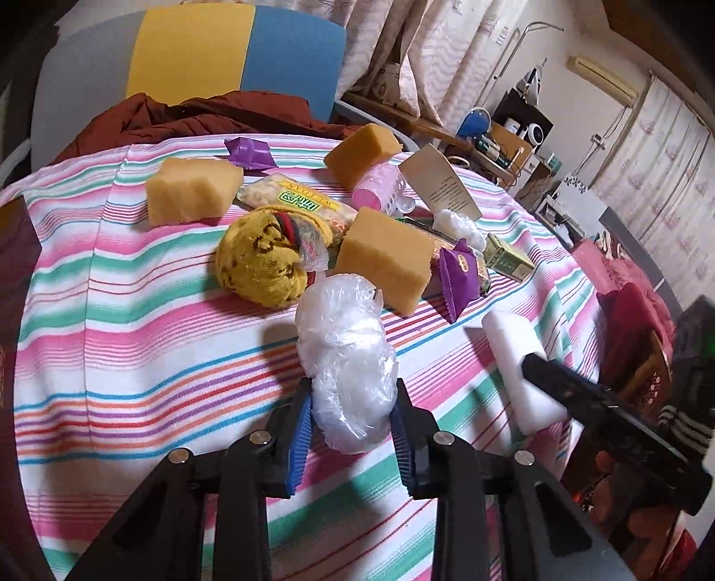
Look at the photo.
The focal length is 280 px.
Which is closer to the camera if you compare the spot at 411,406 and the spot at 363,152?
The spot at 411,406.
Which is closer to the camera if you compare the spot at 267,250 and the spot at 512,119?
The spot at 267,250.
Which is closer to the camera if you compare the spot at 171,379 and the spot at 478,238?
The spot at 171,379.
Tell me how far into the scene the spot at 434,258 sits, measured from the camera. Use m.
0.212 m.
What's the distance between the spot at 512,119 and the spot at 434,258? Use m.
2.470 m.
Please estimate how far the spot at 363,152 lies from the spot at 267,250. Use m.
0.200 m.
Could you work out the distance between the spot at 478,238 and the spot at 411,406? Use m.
0.230 m.
